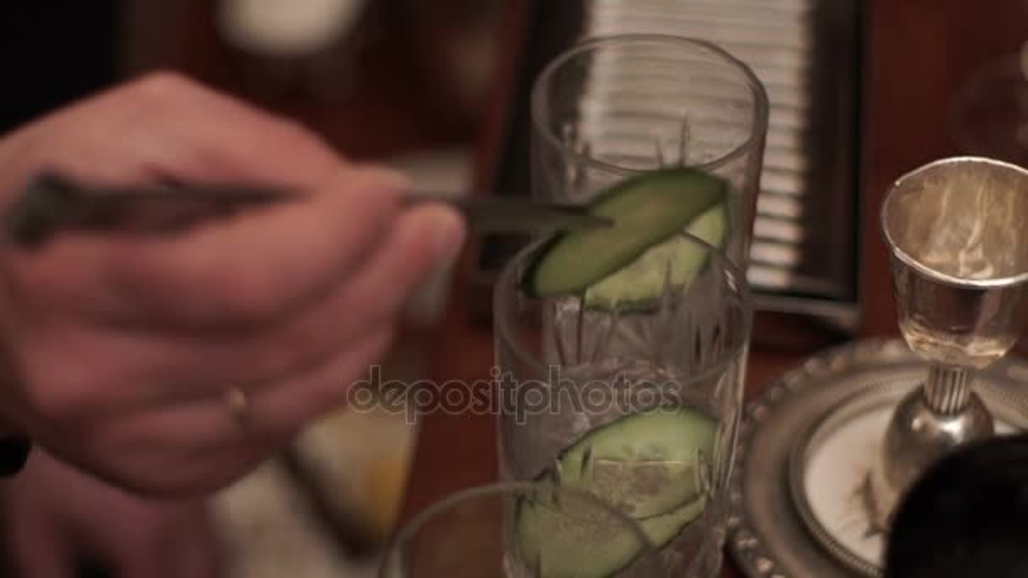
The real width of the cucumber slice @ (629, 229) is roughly 32 millimetres.
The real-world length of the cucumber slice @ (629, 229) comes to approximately 62 millimetres.
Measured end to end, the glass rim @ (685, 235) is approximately 74 millimetres.
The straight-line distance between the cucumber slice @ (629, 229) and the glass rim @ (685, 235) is 23 millimetres.
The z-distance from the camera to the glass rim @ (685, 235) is 613 millimetres.
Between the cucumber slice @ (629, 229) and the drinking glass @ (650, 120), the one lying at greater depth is the drinking glass.
